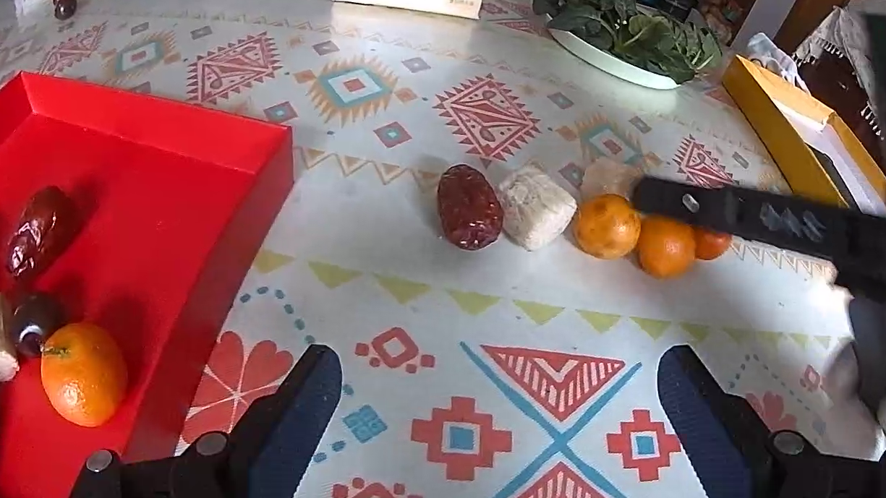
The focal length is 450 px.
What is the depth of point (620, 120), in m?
0.34
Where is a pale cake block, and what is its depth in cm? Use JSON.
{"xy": [537, 206], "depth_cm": 20.1}
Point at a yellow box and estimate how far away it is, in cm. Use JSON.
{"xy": [792, 134], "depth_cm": 37.4}
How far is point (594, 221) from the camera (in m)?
0.22
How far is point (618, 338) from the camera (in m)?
0.20
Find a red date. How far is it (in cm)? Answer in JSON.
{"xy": [470, 206], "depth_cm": 19.6}
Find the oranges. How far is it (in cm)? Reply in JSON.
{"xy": [664, 246], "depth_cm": 22.0}
